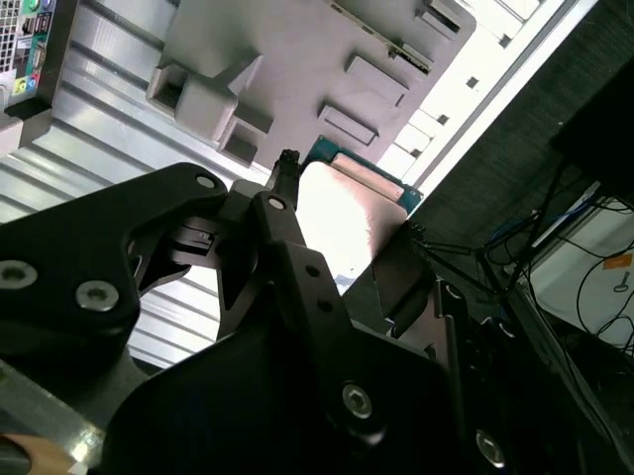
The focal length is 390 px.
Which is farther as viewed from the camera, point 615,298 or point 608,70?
point 615,298

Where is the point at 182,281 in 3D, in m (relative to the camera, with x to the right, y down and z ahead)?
(-0.164, 0.057, 0.486)

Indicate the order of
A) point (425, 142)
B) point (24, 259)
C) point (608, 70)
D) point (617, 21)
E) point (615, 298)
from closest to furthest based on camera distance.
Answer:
point (24, 259), point (425, 142), point (617, 21), point (608, 70), point (615, 298)

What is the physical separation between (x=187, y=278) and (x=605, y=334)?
5.443ft

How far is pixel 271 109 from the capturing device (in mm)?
363

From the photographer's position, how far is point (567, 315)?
4.747 ft

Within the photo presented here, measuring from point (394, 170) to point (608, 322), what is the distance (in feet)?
4.968

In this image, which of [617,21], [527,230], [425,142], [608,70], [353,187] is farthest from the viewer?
[527,230]

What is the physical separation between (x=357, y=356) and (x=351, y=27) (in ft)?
1.049

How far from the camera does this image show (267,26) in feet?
1.066

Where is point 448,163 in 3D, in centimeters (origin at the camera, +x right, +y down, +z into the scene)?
(13.3, -7.2, 39.3)

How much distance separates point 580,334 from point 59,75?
1856 mm

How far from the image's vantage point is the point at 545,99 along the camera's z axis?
1159mm

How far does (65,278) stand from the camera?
0.063 metres

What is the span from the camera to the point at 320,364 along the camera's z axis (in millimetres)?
65

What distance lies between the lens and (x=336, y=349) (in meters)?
0.070

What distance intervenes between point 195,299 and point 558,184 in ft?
4.150

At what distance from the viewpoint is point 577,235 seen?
124.7 centimetres

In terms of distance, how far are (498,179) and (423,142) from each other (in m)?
1.059

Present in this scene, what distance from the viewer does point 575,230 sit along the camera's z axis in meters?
1.238

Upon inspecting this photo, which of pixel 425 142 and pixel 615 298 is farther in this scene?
pixel 615 298

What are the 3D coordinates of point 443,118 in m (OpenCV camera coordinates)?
(0.121, -0.111, 0.370)

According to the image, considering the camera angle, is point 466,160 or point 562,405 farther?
point 466,160
